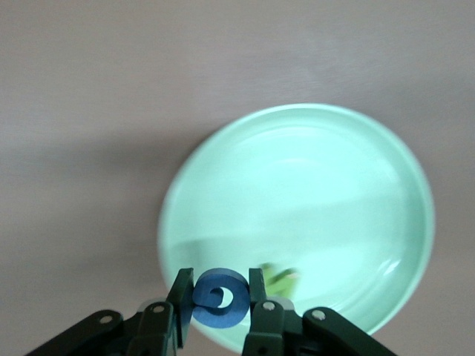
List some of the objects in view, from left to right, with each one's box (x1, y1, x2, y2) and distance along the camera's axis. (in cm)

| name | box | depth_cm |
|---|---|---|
| green plastic object | [158, 104, 434, 334] | 22.5 |
| green plastic object | [259, 263, 298, 299] | 23.4 |

